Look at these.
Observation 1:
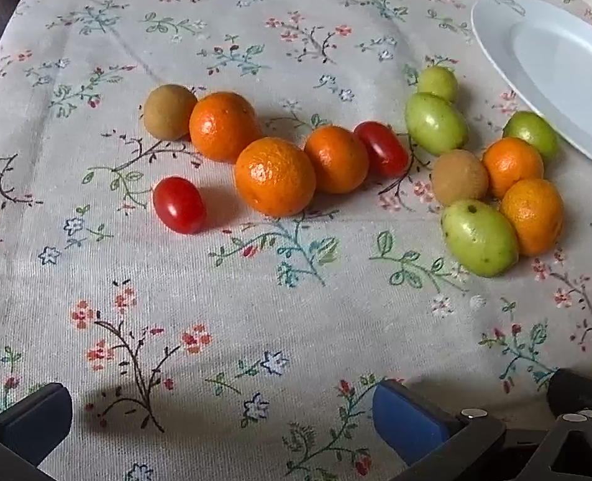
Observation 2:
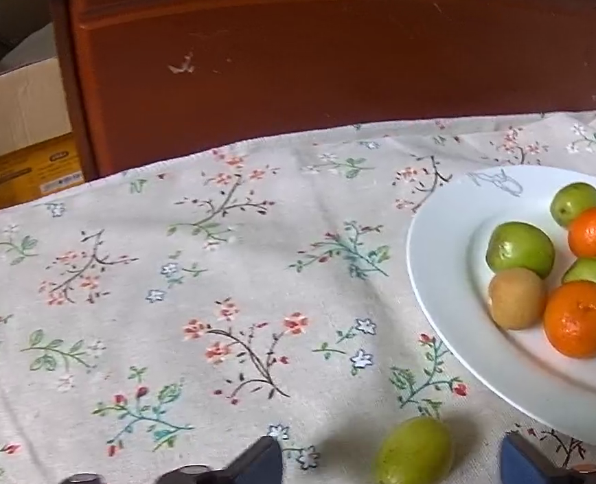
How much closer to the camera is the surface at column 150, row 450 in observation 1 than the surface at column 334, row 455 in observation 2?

31 mm

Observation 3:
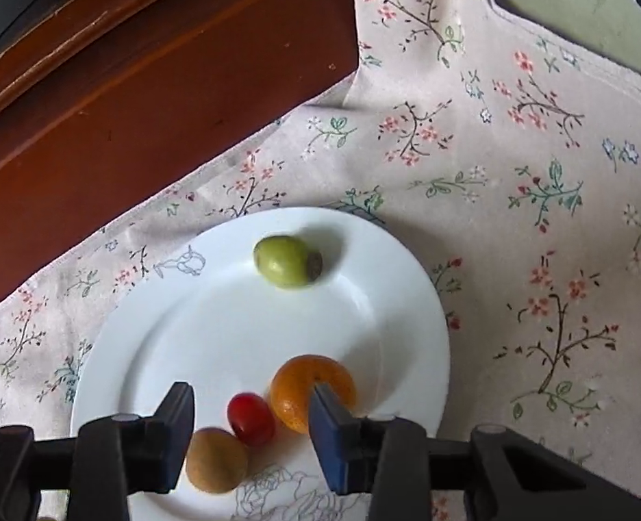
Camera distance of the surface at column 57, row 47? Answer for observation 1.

248 mm

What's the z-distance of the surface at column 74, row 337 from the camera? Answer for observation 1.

157 mm

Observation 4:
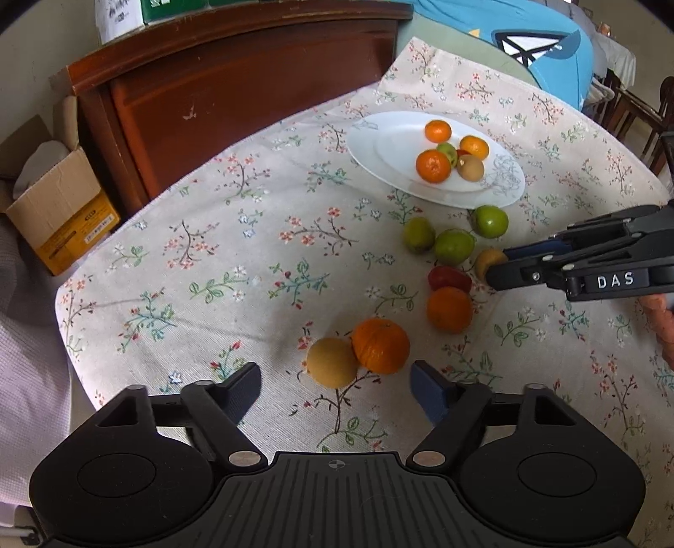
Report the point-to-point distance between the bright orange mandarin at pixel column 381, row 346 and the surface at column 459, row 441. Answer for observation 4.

96 mm

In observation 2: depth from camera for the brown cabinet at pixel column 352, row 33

300 mm

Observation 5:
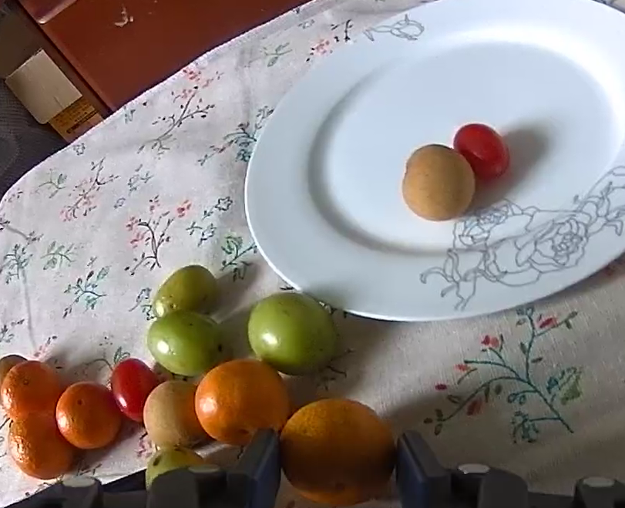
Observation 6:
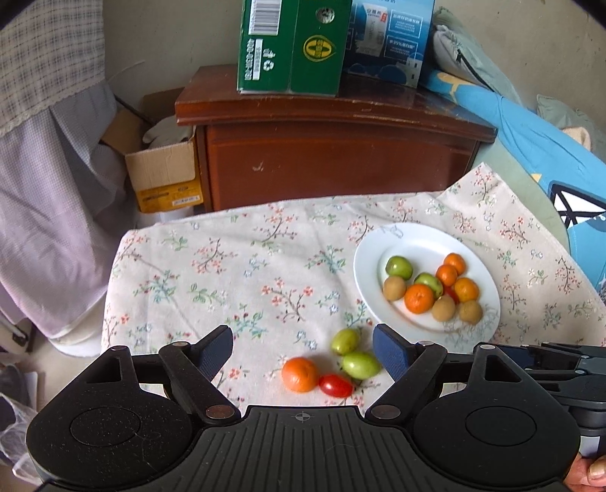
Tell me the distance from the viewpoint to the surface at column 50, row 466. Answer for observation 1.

129 mm

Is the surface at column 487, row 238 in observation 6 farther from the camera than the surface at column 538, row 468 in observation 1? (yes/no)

yes

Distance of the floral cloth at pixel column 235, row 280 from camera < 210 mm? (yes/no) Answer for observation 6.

no

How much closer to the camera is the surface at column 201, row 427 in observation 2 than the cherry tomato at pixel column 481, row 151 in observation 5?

28 mm

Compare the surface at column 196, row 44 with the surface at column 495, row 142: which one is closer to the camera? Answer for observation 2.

the surface at column 196, row 44

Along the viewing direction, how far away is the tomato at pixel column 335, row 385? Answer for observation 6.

223 mm

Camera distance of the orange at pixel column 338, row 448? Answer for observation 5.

133 mm

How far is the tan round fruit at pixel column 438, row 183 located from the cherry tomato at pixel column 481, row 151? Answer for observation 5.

24 mm

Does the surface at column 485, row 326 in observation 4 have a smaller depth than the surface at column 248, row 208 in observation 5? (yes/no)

yes

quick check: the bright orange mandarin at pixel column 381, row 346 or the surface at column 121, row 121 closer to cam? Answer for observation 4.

the bright orange mandarin at pixel column 381, row 346

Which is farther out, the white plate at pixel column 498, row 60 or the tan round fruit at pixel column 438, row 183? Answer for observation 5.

the white plate

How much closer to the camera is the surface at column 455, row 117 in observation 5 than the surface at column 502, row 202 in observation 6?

128 mm

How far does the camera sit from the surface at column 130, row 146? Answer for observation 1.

211 mm

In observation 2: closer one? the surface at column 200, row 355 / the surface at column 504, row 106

the surface at column 200, row 355

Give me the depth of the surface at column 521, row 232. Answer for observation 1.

186 mm

